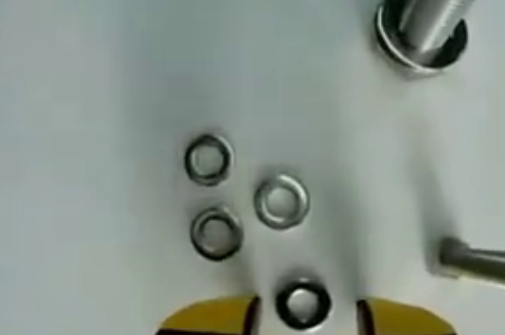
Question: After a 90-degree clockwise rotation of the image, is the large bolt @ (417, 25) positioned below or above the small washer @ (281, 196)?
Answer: Below.

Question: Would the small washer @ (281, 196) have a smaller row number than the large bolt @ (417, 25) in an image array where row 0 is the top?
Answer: No.

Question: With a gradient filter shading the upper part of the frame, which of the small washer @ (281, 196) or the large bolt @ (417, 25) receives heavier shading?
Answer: The large bolt.

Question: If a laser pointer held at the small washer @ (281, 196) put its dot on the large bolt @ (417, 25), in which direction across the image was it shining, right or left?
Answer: Right.

